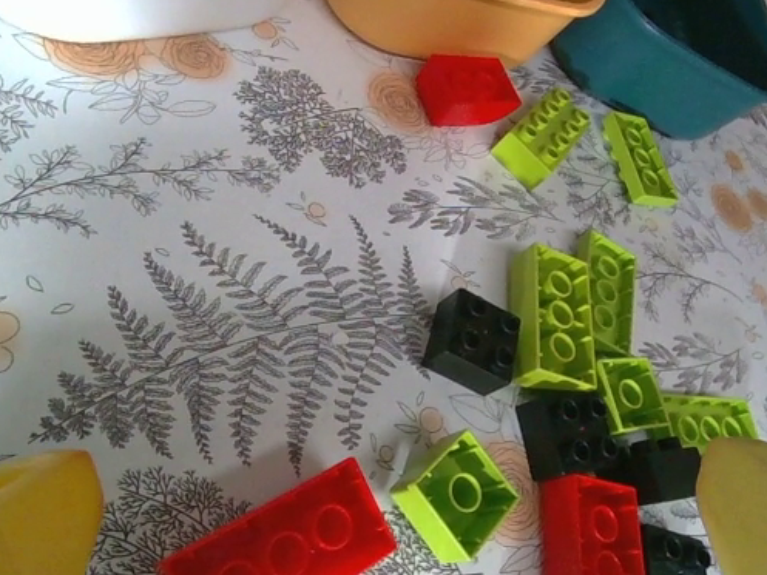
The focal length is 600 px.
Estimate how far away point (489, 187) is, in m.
0.317
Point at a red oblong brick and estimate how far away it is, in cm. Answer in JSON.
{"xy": [280, 551], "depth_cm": 17.5}
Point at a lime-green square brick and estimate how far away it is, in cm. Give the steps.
Position in the image: (457, 494)
Opposite edges: (415, 530), (498, 469)
Size in pixels = √((498 - 415)² + (530 - 469)²) = 103 px
Real size ≈ 3.7 cm
Distance = focal length · real size / size in pixels = 600 · 3.7 / 103 = 21.6 cm
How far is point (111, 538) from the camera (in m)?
0.175
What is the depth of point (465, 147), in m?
0.323
